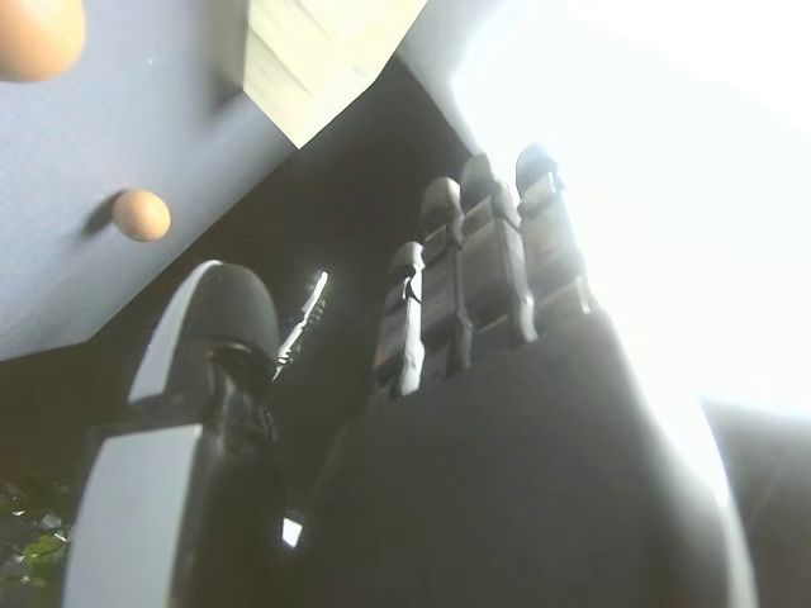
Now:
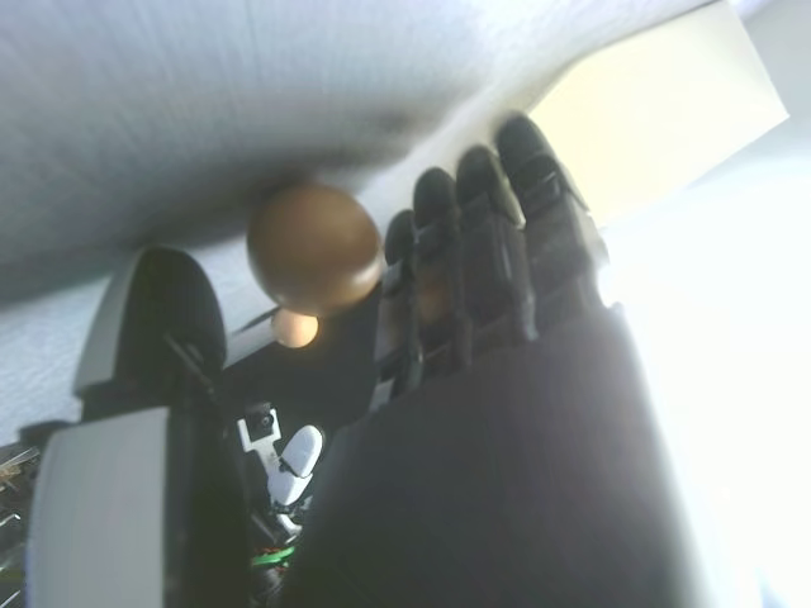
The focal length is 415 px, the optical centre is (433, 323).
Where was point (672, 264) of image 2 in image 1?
[535, 81]
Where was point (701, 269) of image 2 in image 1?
[562, 80]
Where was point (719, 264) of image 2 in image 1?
[576, 69]
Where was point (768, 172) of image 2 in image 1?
out of view
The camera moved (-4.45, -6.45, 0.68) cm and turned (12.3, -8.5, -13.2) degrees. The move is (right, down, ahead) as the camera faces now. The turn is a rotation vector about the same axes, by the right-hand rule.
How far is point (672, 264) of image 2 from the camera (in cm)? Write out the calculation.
In image 1: (535, 81)
Lens distortion: small
Corrected for the turn = (535, 81) rotated by (-12.3, 8.5, 13.2) degrees = (632, 213)
Parallax in y = 213 − 264 = -51 px
Pixels from centre = 213 − 323 = -110 px
Depth = (focal length × move down − pixels from centre × move ahead) ÷ parallax = (415 × (-6.45) − (-110) × 0.68) ÷ (-51) = (-2676.75 − (-74.8)) ÷ (-51) = -2601.95 ÷ (-51) = 51.0 cm
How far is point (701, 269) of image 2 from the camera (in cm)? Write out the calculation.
In image 1: (562, 80)
Lens distortion: small
Corrected for the turn = (562, 80) rotated by (-12.3, 8.5, 13.2) degrees = (660, 216)
Parallax in y = 216 − 269 = -53 px
Pixels from centre = 216 − 323 = -107 px
Depth = (focal length × move down − pixels from centre × move ahead) ÷ parallax = (415 × (-6.45) − (-107) × 0.68) ÷ (-53) = (-2676.75 − (-72.76)) ÷ (-53) = -2603.99 ÷ (-53) = 49.1 cm
